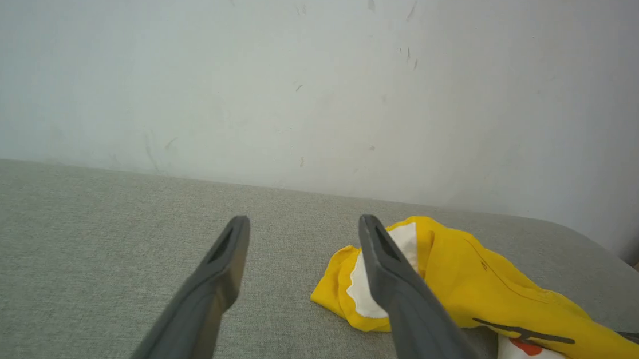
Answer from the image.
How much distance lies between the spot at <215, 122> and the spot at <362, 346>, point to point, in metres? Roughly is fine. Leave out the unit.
0.40
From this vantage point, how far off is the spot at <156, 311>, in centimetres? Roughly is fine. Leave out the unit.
18
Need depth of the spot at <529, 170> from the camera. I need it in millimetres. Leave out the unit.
602
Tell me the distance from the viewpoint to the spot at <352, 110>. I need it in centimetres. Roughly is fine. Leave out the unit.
49
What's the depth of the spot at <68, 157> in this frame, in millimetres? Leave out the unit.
456
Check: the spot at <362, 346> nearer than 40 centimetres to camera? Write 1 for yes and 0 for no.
1
